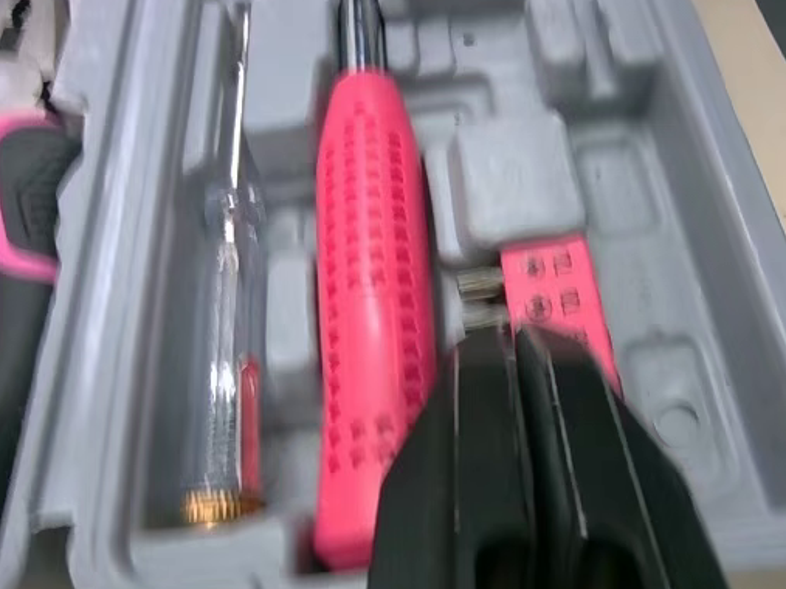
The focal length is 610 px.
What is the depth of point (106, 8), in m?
0.141
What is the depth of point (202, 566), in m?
0.087
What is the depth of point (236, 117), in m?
0.133
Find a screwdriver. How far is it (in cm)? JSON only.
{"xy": [224, 492], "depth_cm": 9.7}
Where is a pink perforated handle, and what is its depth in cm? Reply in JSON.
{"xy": [375, 298], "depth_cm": 10.5}
